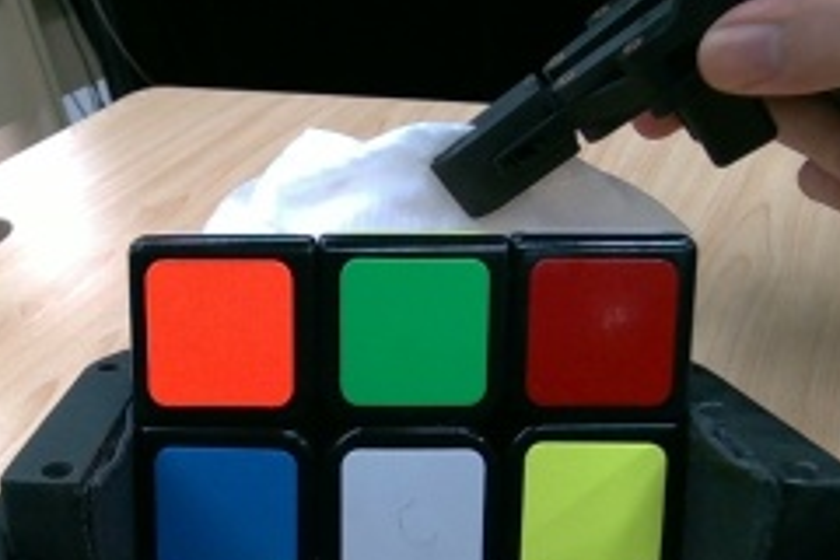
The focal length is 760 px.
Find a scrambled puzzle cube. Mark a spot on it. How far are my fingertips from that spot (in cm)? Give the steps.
Where the fingertips would meet: at (378, 402), depth ≈ 11.2 cm
Scrambled puzzle cube: at (411, 404), depth ≈ 8.1 cm
Ahead = object depth - fingertip depth = 8.1 - 11.2 = -3.1 cm
Right of the fingertips ≈ 0.1 cm
Down from the fingertips ≈ 0.0 cm
Total distance = √(ahead² + right² + down²) = √((-3.1)² + 0.1² + 0.0²) = 3.1 cm
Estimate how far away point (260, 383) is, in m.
0.081
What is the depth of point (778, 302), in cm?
28.5
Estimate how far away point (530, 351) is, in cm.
8.0
